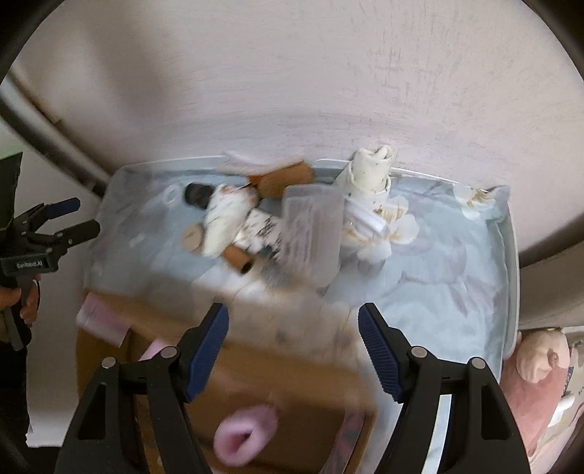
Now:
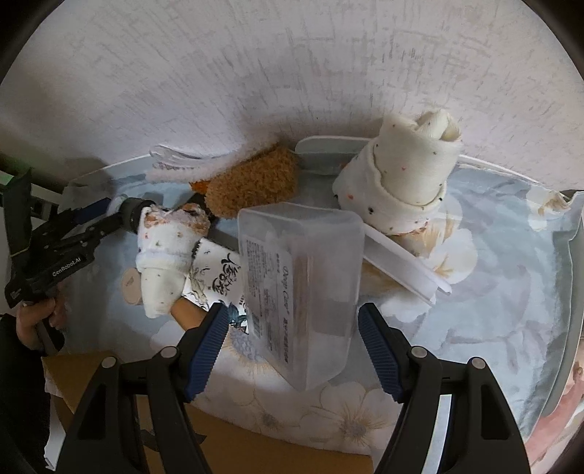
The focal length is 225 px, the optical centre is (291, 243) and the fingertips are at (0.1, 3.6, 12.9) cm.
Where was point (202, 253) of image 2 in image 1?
[253, 216]
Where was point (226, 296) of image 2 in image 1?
[266, 240]
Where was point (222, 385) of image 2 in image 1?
[247, 313]
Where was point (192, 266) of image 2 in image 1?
[245, 224]
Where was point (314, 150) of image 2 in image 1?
[321, 167]
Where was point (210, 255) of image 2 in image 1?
[258, 217]
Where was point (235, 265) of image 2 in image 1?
[274, 222]
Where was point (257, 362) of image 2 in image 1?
[278, 290]
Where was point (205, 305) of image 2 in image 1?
[250, 247]
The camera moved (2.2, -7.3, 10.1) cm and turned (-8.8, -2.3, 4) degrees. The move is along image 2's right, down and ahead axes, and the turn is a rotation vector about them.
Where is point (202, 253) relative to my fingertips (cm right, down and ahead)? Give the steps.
Same point in image 1: (253, 216)
Lens distortion: small
With the camera's turn undone = (253, 216) rotated by (8.8, 2.3, -4) degrees = (258, 183)
Disparity in y = 183 − 253 = -70 px
Pixels from centre = 183 − 243 = -60 px
Depth = (focal length × move down − pixels from centre × move ahead) / disparity = (225 × (-7.3) − (-60) × 10.1) / (-70) = (-1642.5 − (-606)) / (-70) = -1036.5 / (-70) = 14.8 cm
Right of the camera ≈ -6.2 cm
Down from the camera ≈ 0.7 cm
Offset = (right, down, depth) − fingertips = (-6.2, 0.7, 14.8) − (0.1, 3.6, 12.9) = (-6.3, -2.9, 1.9) cm
Between the fingers? no
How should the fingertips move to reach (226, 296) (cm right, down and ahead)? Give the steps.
Same point in image 1: (266, 240)
Lens distortion: small
With the camera's turn undone = (266, 240) rotated by (8.8, 2.3, -4) degrees = (273, 207)
Disparity in y = 207 − 296 = -89 px
Pixels from centre = 207 − 243 = -36 px
Depth = (focal length × move down − pixels from centre × move ahead) / disparity = (225 × (-7.3) − (-36) × 10.1) / (-89) = (-1642.5 − (-363.6)) / (-89) = -1278.9 / (-89) = 14.4 cm
Right of the camera ≈ -4.4 cm
Down from the camera ≈ 3.6 cm
Offset = (right, down, depth) − fingertips = (-4.4, 3.6, 14.4) − (0.1, 3.6, 12.9) = (-4.5, 0.0, 1.5) cm
Between the fingers? maybe
